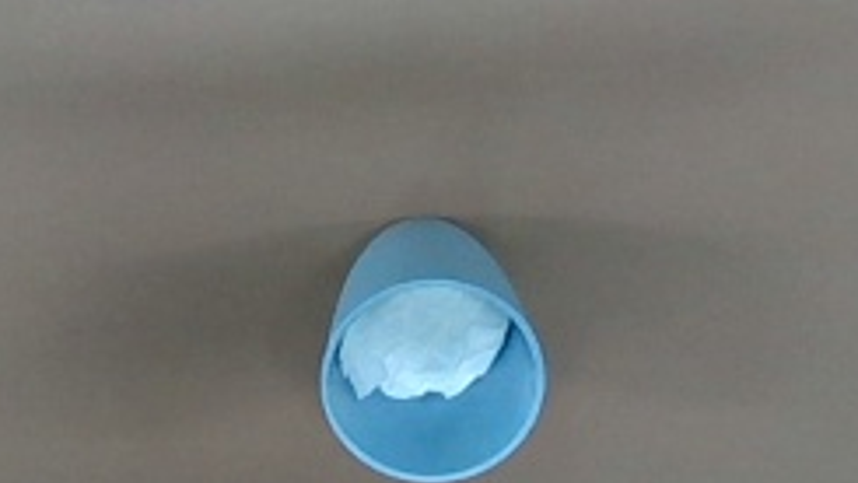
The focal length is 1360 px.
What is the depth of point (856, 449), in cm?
60.2
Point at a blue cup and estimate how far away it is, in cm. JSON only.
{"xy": [429, 442], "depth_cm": 51.0}
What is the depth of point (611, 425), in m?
0.597
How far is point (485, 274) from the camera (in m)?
0.513
